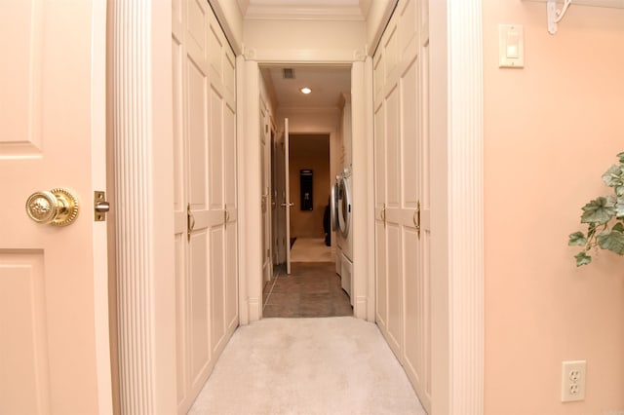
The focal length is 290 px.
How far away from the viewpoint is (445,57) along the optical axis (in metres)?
0.92

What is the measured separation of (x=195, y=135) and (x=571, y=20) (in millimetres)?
1533

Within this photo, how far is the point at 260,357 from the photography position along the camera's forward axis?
1833 millimetres

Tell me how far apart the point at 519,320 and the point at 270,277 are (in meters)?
3.00

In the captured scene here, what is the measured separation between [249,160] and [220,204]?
2.23 feet

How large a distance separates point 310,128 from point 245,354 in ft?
13.1

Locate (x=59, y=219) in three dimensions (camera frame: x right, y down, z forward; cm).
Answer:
(-59, 3, 69)

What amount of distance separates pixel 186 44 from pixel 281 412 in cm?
172

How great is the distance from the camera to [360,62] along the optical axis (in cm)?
243

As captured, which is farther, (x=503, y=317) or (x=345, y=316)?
(x=345, y=316)

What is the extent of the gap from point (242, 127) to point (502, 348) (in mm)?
2125

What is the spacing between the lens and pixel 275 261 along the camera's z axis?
4.45 m

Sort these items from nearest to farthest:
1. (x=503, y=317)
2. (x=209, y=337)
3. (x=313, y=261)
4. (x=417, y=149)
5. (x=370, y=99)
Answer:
(x=503, y=317) → (x=417, y=149) → (x=209, y=337) → (x=370, y=99) → (x=313, y=261)

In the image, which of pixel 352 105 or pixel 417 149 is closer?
pixel 417 149

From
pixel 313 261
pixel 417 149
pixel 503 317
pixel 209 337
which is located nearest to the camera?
pixel 503 317

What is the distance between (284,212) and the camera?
16.8 feet

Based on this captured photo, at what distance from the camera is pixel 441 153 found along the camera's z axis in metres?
0.95

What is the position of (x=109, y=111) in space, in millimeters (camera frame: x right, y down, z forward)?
(-568, -270, 818)

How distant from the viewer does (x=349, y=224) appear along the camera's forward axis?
8.93 ft

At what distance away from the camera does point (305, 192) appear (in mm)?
8977

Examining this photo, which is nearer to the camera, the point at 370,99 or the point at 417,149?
the point at 417,149

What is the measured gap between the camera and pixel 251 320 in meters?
2.42

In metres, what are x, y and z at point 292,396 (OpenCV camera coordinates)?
(-0.09, 0.94, 1.44)
